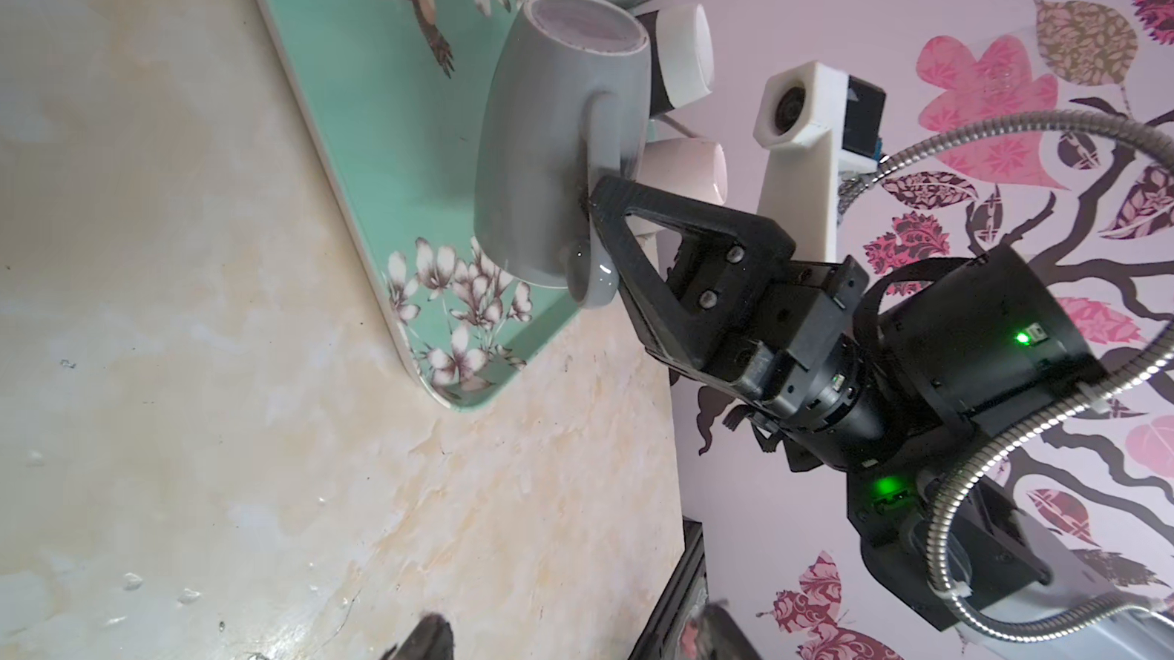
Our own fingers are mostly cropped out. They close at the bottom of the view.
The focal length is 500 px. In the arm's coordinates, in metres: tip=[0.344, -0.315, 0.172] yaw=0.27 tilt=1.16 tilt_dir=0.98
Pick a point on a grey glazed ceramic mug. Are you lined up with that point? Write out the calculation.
Grey glazed ceramic mug: pixel (555, 144)
Where the gripper would land if lowered straight down: (163, 562)
Gap right in the image ~ 0.072 m
Gap up in the image ~ 0.150 m
Image right, in the arm's axes = (cos(yaw), sin(yaw)) = (cos(0.27), sin(0.27)) = (0.964, 0.267)
Image up, in the arm's axes = (-sin(yaw), cos(yaw)) = (-0.267, 0.964)
Move = gap right * image right + gap up * image up = 0.072 * (0.964, 0.267) + 0.150 * (-0.267, 0.964) = (0.029, 0.164) m
New position = tip + move = (0.344, -0.315) + (0.029, 0.164) = (0.373, -0.151) m
Distance to move = sqrt(0.029**2 + 0.164**2) = 0.167 m
Lined up (within 0.02 m)? 0.167 >= 0.02, so no
